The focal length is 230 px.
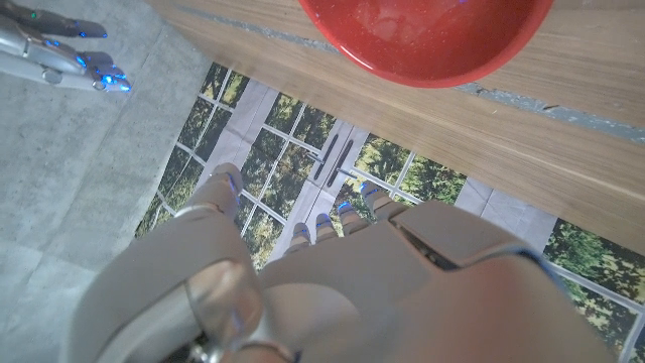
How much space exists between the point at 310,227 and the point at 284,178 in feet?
0.499

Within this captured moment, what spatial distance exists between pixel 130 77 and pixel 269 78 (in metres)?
0.464

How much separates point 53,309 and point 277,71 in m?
1.127

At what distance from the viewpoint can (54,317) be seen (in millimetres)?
840

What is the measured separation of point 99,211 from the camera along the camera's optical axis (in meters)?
0.807

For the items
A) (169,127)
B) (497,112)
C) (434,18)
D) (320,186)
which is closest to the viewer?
(434,18)

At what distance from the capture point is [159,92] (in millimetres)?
793

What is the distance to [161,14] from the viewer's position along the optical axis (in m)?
0.686

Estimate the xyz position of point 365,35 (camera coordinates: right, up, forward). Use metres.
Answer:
(0.042, 0.121, 0.197)

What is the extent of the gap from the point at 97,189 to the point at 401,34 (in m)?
1.019

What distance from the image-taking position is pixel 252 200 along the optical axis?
670 millimetres

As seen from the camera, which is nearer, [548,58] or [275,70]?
[548,58]

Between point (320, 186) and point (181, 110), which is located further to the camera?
point (181, 110)

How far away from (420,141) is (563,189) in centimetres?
20.5

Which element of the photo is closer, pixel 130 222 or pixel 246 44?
pixel 246 44

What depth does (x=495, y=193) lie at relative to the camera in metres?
0.437

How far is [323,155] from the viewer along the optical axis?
601mm

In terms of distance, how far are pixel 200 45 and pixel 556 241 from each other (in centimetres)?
104.1

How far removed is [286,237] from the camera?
596 millimetres

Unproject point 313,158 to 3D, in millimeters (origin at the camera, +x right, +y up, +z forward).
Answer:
(-9, 69, 610)

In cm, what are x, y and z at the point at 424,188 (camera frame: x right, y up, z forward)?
(23.2, -0.2, 48.8)

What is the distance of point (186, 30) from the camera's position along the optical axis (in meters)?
0.686

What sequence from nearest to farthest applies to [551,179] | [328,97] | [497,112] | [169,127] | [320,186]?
[497,112], [551,179], [328,97], [320,186], [169,127]
